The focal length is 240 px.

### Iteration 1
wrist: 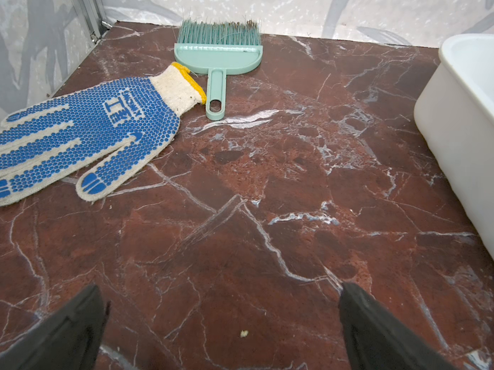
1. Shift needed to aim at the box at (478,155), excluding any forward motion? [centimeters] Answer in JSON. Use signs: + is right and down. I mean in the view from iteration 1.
{"right_cm": 19, "down_cm": -1}

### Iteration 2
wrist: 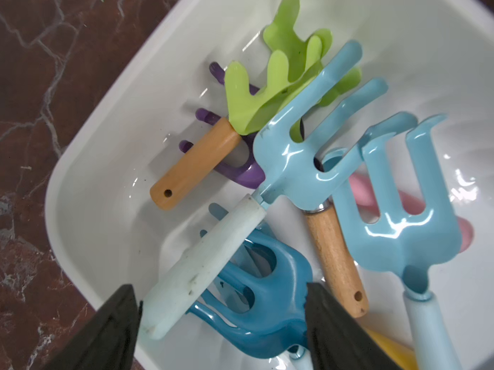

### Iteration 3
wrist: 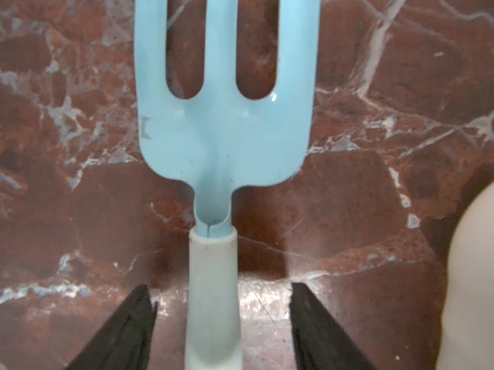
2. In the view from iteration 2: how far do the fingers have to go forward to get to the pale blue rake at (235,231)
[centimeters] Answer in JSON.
{"value_cm": 5}
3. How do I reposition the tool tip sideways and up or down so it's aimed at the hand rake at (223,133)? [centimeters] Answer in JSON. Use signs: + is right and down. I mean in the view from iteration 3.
{"right_cm": 0, "down_cm": -6}
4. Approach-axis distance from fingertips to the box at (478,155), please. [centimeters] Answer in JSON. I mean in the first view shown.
{"value_cm": 9}
